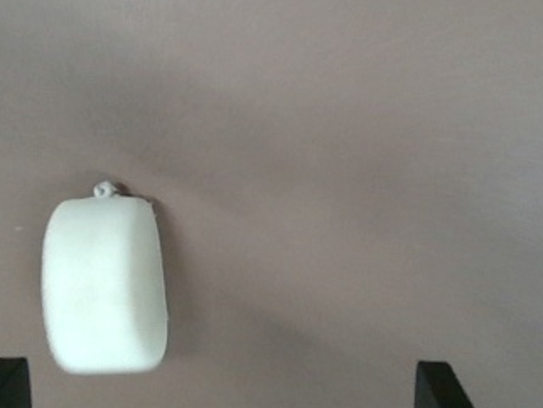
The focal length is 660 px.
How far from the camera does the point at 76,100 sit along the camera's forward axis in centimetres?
24.2

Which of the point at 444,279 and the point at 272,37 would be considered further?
the point at 444,279

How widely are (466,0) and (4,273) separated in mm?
205

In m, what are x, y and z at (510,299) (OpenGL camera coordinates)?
(0.091, -0.036, -0.254)

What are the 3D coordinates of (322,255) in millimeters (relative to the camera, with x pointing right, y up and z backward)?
(20, -19, -253)

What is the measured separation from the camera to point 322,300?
0.846 feet

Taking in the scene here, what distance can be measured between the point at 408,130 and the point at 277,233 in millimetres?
63

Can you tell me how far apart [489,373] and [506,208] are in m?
0.067

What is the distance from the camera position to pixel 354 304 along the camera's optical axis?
25.8 cm

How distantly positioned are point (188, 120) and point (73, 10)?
2.28 inches

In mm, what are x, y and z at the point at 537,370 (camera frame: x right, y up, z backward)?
(104, -64, -261)

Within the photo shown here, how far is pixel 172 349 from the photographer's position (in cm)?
26.6

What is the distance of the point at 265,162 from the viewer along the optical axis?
9.64 inches

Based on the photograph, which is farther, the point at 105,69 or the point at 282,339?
the point at 282,339

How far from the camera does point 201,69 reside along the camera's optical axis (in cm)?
23.7

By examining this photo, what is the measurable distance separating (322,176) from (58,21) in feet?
0.372

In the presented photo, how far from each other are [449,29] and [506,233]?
7.9cm

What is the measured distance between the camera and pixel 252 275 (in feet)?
0.842

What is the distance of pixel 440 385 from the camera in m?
0.139

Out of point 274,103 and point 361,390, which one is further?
point 361,390

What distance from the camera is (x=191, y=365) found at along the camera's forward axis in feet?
0.878
